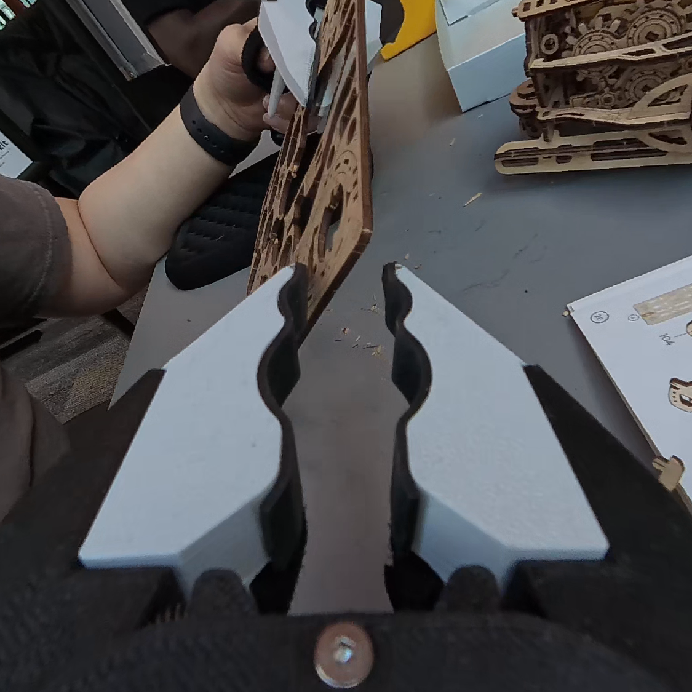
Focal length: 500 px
Prompt: Estimate depth: point (131, 85).
Response: 0.735 metres

Prompt: Estimate depth: point (595, 602).
Response: 0.060 metres

Prompt: Estimate depth: point (565, 454).
Response: 0.078 metres

